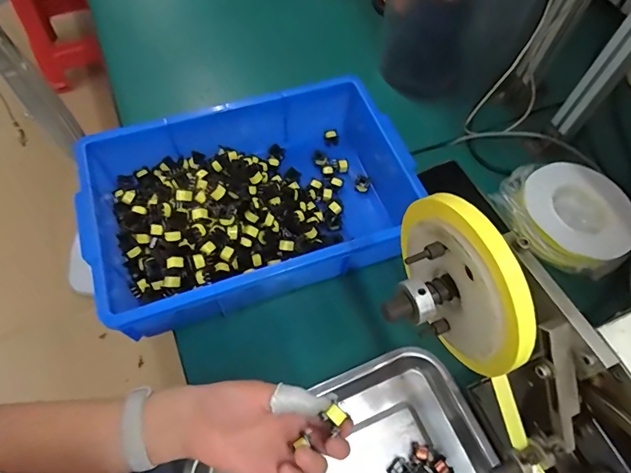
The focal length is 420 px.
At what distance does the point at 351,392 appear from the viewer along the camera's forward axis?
45.4 centimetres

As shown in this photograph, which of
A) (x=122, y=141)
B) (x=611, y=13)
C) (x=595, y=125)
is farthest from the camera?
(x=595, y=125)

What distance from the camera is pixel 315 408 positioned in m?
0.34

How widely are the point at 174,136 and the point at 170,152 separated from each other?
0.03 metres

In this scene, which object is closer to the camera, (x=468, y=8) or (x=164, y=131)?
(x=164, y=131)

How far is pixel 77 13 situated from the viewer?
66.65 inches

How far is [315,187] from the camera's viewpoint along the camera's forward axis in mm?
563

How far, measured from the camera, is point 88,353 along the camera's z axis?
1.25 meters

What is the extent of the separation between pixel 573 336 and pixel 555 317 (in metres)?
0.01

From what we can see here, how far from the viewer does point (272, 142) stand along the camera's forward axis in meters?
0.60

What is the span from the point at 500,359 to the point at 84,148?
0.49 meters

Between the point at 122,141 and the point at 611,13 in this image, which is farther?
the point at 611,13

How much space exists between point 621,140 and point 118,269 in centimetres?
77.2

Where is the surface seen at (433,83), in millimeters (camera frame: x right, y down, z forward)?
(193, -250, 679)

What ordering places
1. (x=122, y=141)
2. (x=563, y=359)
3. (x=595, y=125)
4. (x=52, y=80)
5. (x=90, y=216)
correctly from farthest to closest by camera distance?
(x=52, y=80)
(x=595, y=125)
(x=122, y=141)
(x=90, y=216)
(x=563, y=359)

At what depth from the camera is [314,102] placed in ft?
1.84

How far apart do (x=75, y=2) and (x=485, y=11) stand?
170.9cm

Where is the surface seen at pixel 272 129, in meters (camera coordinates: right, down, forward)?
(-0.059, -0.149, 0.576)

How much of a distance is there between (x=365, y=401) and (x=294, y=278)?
155 mm

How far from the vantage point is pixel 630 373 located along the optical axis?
0.24 m

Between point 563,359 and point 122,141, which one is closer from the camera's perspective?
point 563,359

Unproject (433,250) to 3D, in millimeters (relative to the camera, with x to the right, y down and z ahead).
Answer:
(75, 9, 265)

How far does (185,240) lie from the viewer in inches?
17.55
